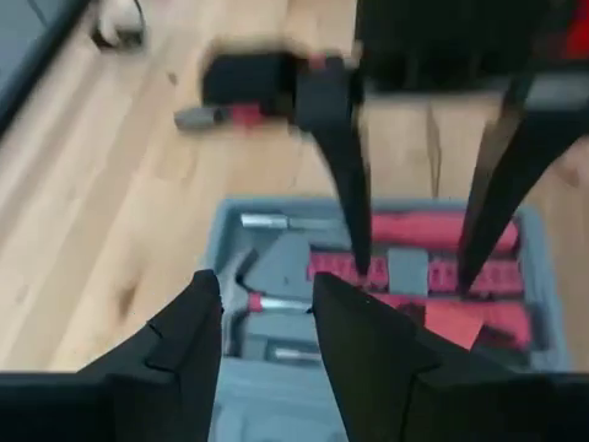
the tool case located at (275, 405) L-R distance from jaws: 13 mm to the right
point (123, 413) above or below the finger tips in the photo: below
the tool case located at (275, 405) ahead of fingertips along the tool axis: 87 mm
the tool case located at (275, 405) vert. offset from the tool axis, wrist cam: 125 mm down
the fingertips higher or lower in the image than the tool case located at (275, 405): higher
